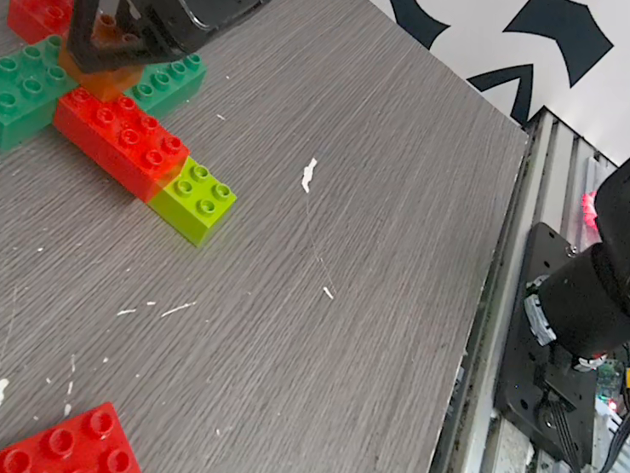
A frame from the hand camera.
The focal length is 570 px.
With the gripper at the image centre, which of its sides is less likely to bump the lime brick at pixel (194,199), left or right? right
Suppose the lime brick at pixel (194,199) and a cup placed at the exact middle of the image trade positions. Which way does the lime brick at pixel (194,199) travel, left or right? right
